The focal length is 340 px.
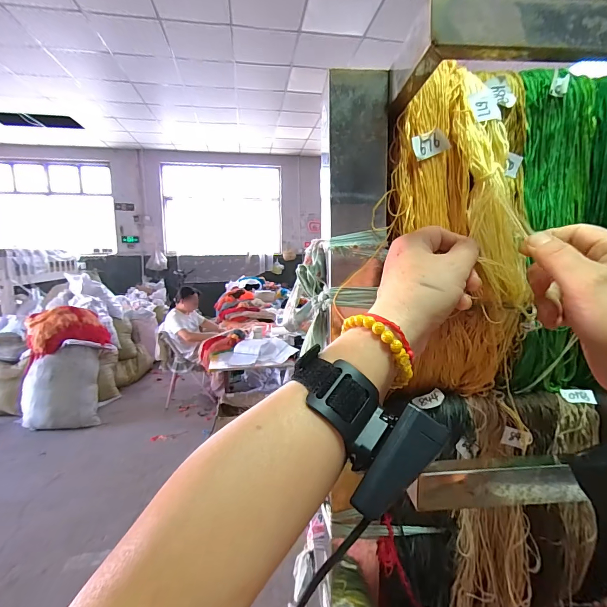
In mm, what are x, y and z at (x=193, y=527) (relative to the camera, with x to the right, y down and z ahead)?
(-50, 102, 157)

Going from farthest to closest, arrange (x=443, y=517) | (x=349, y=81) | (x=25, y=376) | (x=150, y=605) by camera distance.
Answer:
(x=25, y=376) > (x=443, y=517) > (x=349, y=81) > (x=150, y=605)

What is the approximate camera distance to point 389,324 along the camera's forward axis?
0.219 m

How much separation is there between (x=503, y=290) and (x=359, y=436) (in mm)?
187

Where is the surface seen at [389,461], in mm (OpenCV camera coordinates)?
(50, 92, 202)

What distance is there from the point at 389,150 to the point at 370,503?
268 millimetres

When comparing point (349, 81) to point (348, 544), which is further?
point (349, 81)

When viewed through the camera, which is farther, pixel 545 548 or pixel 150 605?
pixel 545 548

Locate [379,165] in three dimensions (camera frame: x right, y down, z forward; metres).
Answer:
(0.065, -0.117, 0.293)

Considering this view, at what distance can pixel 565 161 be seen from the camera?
309 millimetres

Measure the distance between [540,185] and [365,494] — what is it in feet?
0.982

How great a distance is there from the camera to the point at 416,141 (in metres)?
0.284

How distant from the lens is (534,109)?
0.976 feet

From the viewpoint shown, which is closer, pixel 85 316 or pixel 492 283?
pixel 492 283

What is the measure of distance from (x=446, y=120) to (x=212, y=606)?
1.142 feet

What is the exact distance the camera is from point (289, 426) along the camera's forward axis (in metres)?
0.190

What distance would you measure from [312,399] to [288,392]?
1.7 centimetres

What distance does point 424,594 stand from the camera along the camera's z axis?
0.351m

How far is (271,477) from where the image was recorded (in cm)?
17.5

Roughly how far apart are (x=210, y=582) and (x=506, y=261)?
29.6 centimetres

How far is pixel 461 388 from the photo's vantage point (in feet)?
1.130

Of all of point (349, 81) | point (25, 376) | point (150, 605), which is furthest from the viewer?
point (25, 376)

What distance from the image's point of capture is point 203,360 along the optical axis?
2.549 m
